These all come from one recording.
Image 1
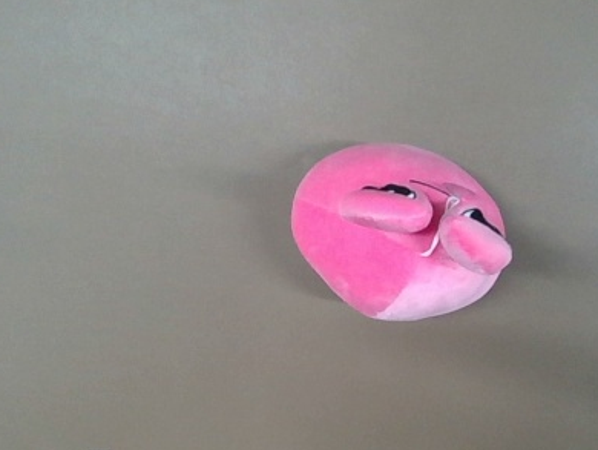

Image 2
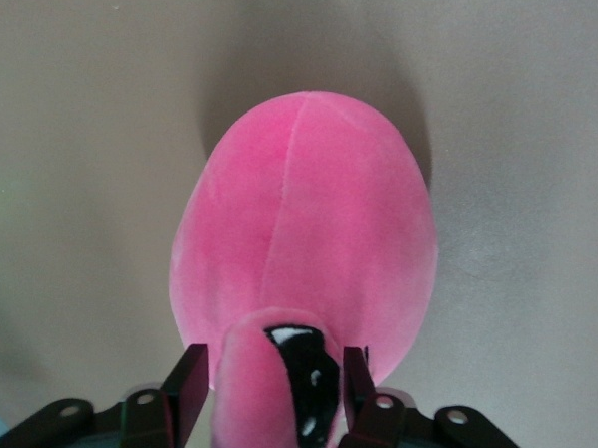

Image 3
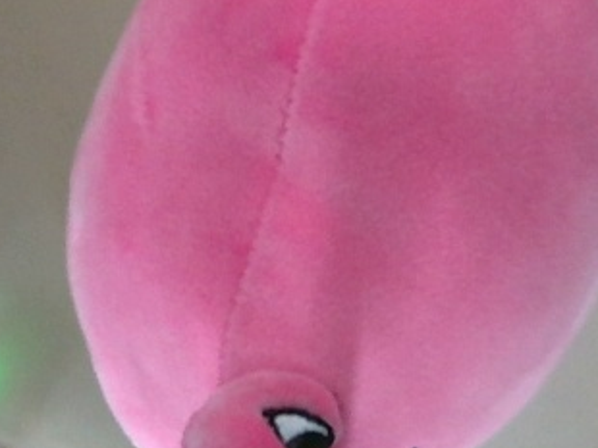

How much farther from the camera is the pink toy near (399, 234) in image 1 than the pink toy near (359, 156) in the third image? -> 0.277 metres.
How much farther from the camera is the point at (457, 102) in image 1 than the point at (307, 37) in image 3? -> 0.403 metres.
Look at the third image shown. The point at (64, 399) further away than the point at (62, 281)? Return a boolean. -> True
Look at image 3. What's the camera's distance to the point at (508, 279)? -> About 0.158 metres.
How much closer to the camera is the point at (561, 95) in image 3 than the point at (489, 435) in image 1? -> 0.432 metres.
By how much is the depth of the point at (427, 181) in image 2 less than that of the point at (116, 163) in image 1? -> 0.368 metres.
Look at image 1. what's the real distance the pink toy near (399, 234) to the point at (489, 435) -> About 0.297 metres.
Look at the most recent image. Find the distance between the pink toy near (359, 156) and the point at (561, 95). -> About 0.049 metres.
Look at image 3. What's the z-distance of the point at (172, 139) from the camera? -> About 0.166 metres.
